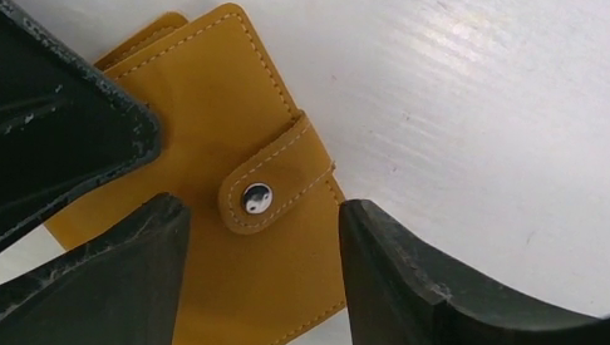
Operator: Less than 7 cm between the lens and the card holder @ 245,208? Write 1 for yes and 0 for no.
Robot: 0
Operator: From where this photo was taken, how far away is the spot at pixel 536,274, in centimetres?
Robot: 22.8 cm
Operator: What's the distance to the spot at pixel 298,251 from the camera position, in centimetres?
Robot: 17.5 cm
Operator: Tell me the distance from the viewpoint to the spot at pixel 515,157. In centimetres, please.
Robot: 20.6 cm
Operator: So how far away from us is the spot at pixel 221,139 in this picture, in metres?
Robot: 0.158 m
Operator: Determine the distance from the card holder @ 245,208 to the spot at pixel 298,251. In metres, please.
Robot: 0.025 m
